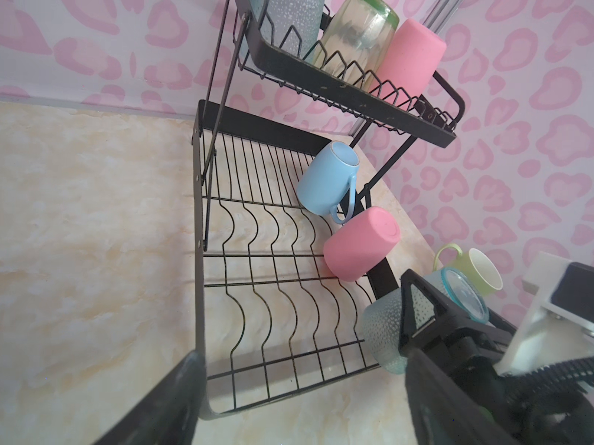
What is the distance between the camera and the surface at (554, 358) (centimeters)? Format: JSON
=> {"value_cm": 16.3}
Which one is farther, camera-wise: the surface at (96, 194) or the surface at (452, 344)? Format: JSON
=> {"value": "surface at (96, 194)"}
What distance separates the surface at (147, 365) from the camera (centimeters)? Format: JSON
=> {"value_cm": 25.3}
Compute the depth of the surface at (142, 59) in camera coordinates. [centimeters] Format: JSON
=> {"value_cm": 40.1}
What is the true 3D distance from the surface at (554, 358) to the surface at (452, 344) (centimeters)? Format: JSON
=> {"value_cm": 5.9}
